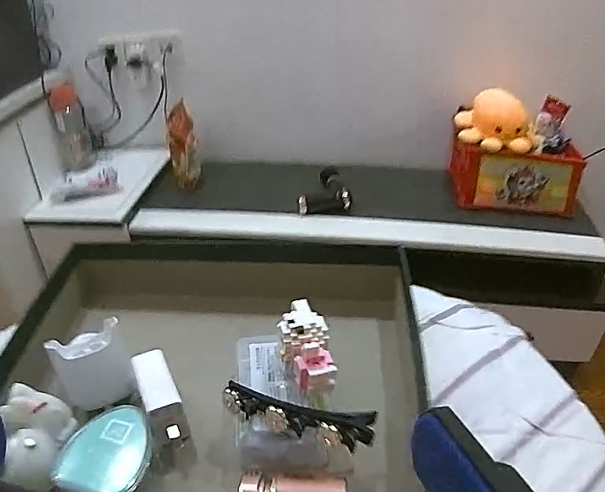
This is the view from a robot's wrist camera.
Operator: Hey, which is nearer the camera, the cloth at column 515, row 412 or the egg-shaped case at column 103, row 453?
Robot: the egg-shaped case
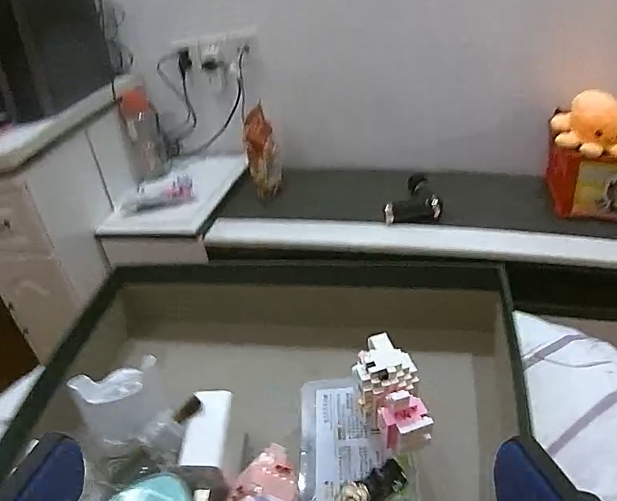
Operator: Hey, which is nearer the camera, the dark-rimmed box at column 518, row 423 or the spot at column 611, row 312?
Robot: the dark-rimmed box at column 518, row 423
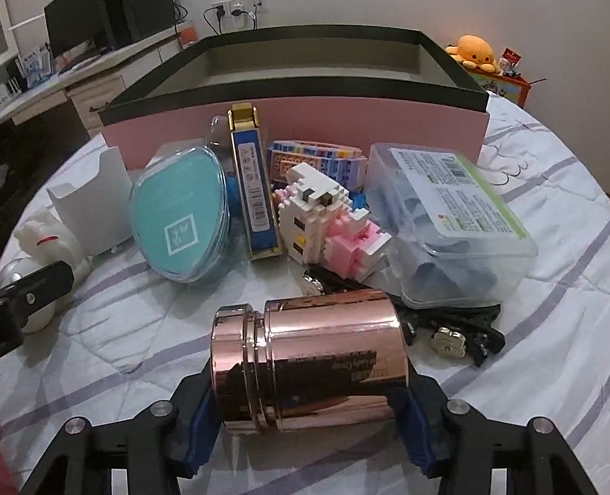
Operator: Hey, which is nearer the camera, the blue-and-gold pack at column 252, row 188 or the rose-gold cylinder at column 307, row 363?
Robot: the rose-gold cylinder
